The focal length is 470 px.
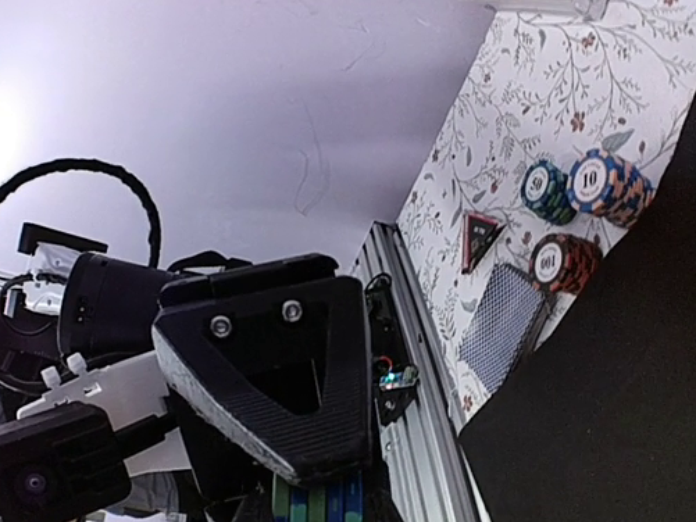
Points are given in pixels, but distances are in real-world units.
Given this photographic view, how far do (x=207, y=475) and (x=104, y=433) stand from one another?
0.121 ft

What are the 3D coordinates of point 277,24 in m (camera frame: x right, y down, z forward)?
(-0.084, -0.297, 0.537)

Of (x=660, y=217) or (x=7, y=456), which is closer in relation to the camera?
(x=7, y=456)

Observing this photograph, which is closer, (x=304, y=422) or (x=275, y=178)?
(x=304, y=422)

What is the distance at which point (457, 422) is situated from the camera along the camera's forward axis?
0.399m

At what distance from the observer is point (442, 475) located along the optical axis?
39.2 centimetres

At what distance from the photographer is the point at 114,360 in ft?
0.562

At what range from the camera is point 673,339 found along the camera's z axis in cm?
21.7

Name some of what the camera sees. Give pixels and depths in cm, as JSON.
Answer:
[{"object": "playing cards", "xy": [507, 314], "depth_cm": 34.5}, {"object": "black-red triangle marker", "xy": [479, 238], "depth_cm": 42.6}]

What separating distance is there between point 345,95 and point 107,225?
0.411 m

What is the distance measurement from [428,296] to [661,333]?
29.9 centimetres

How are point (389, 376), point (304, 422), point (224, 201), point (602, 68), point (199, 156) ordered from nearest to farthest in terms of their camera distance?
point (304, 422)
point (602, 68)
point (389, 376)
point (199, 156)
point (224, 201)

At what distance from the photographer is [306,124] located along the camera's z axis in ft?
2.045

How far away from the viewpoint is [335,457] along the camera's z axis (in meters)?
0.083

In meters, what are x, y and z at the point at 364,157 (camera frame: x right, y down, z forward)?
(0.024, -0.147, 0.664)

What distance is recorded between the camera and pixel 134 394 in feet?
0.496

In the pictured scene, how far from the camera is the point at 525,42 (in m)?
0.427

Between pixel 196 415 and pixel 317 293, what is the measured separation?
55mm
